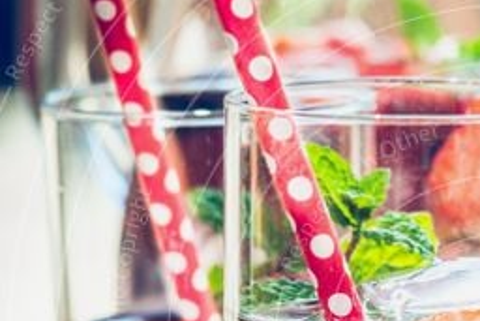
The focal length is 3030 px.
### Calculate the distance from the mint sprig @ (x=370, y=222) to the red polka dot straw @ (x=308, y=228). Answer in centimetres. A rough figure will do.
2

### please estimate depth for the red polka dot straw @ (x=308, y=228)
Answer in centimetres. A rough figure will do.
48

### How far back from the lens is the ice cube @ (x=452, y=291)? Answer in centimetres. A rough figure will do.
49

